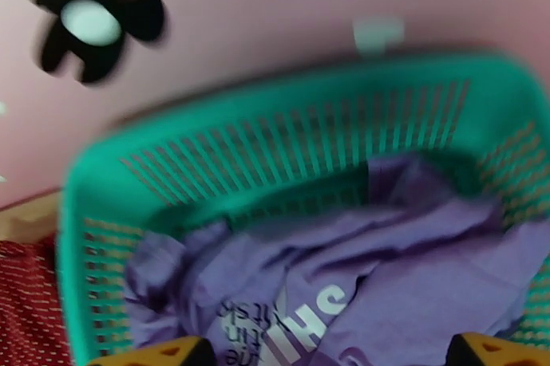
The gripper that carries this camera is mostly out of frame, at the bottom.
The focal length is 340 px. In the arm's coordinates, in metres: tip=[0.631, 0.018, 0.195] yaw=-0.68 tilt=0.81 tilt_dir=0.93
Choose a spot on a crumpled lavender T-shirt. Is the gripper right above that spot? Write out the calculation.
Crumpled lavender T-shirt: pixel (412, 267)
Where the gripper would land: (337, 326)
Gap right in the picture ≈ 0.047 m
Gap up in the picture ≈ 0.037 m
Picture right, in the arm's axes = (cos(yaw), sin(yaw)) = (cos(-0.68), sin(-0.68)) = (0.778, -0.629)
Picture up, in the arm's axes = (-sin(yaw), cos(yaw)) = (0.629, 0.778)
Move = gap right × picture right + gap up × picture up = 0.047 × (0.778, -0.629) + 0.037 × (0.629, 0.778) = (0.060, -0.001) m
New position = tip + move = (0.631, 0.018) + (0.060, -0.001) = (0.691, 0.017) m
Distance to move = √(0.060² + (-0.001)²) = 0.060 m
Lined up (within 0.02 m)? 0.060 ≥ 0.02, so no
